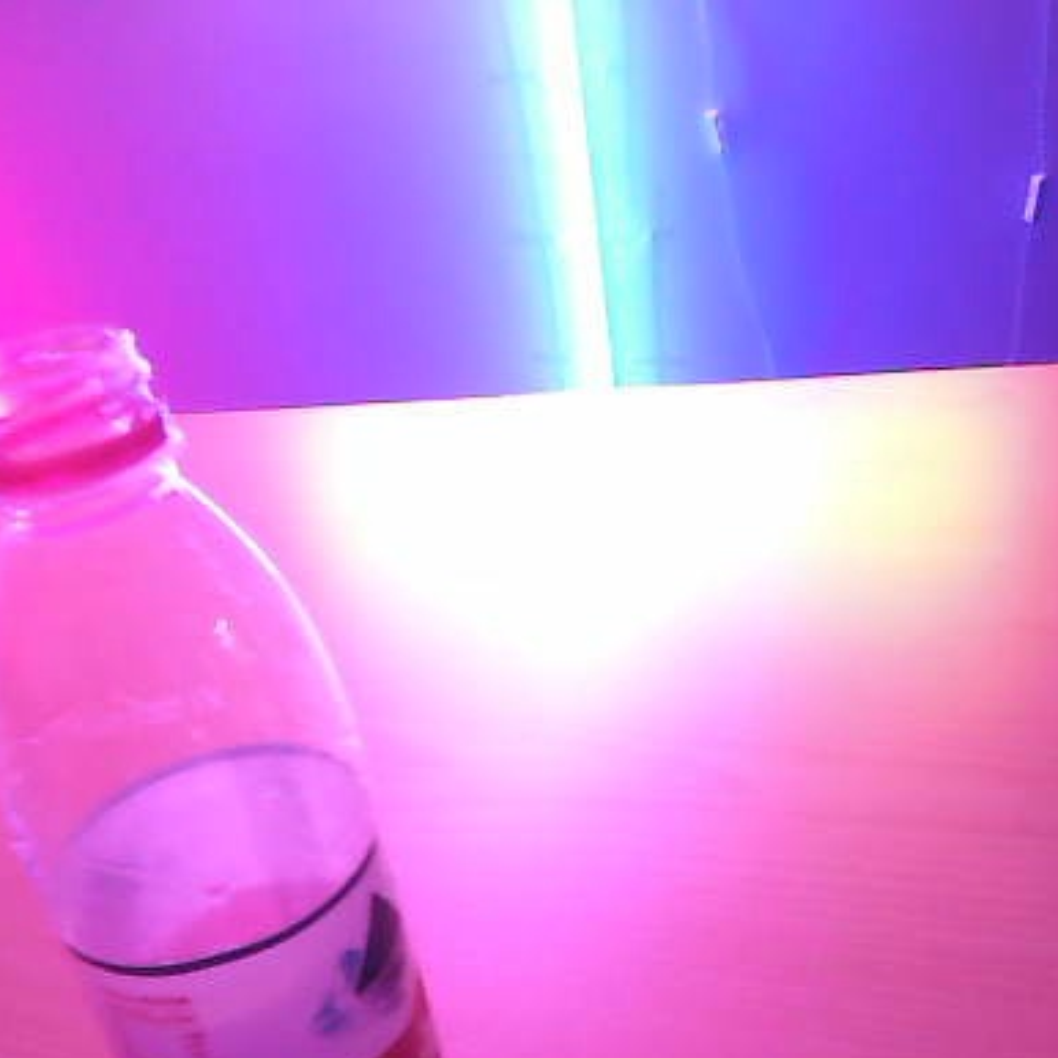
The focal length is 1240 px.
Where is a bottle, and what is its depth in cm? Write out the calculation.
Location: (176, 752)
Opposite edges: (33, 876), (367, 789)
Size in the image = √((367 - 33)² + (876 - 789)²) = 345 px
Real size ≈ 6.1 cm
Depth = focal length · real size / size in the image = 1240 · 6.1 / 345 = 21.9 cm
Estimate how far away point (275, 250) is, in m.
2.15
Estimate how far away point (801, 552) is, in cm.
56.8
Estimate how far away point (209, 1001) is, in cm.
22.1
